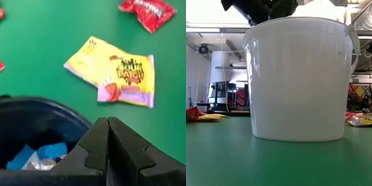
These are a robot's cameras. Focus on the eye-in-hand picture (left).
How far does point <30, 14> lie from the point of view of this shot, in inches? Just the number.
15.2
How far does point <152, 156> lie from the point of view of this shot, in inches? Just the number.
2.6
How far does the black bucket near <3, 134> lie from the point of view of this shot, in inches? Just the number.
8.0
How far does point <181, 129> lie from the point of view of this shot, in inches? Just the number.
10.9
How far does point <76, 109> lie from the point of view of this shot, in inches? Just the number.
11.5
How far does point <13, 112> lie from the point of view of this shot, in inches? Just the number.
7.3
